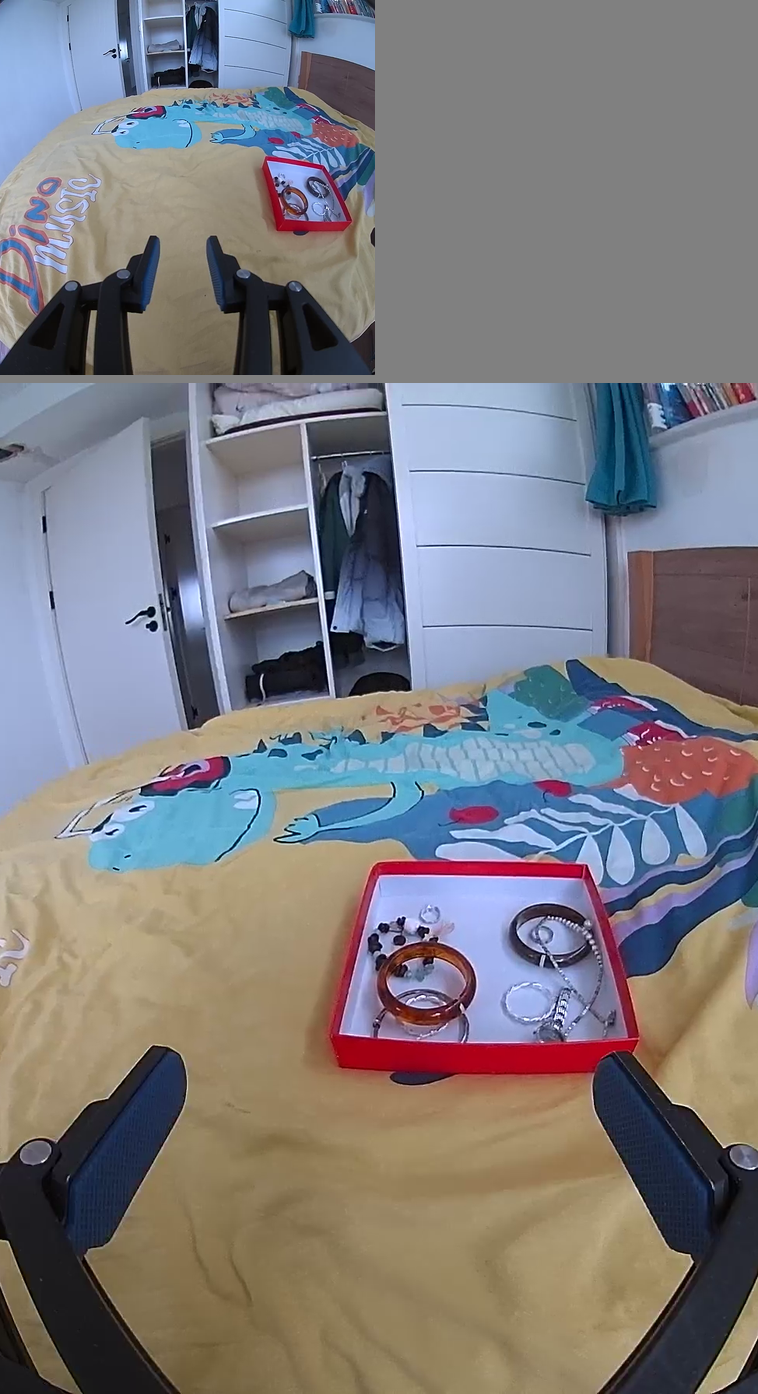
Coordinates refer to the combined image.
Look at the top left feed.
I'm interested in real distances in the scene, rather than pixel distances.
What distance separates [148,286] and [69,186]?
1.493 feet

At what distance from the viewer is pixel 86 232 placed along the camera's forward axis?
0.305 m

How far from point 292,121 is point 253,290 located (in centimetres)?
90.9

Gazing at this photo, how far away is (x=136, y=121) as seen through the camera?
726 mm

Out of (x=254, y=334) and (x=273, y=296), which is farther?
(x=273, y=296)

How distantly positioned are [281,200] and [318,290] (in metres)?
0.209

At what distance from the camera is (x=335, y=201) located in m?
0.342

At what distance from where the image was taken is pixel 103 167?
1.550ft

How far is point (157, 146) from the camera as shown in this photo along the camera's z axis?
542 mm

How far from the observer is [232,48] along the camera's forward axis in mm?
1178

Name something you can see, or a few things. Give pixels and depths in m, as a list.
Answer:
- yellow dinosaur bedspread [157,184]: 0.419 m

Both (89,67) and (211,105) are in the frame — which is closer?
(211,105)

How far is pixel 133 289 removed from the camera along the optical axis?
6.9cm

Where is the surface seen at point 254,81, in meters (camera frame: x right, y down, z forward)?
(0.638, -1.014, 1.386)

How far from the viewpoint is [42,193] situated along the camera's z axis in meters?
0.392

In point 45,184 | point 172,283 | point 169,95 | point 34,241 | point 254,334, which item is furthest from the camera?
point 169,95

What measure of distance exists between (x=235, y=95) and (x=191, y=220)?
101.2 centimetres

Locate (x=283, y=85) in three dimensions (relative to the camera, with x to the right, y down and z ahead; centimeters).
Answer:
(97.7, -104.5, 140.0)
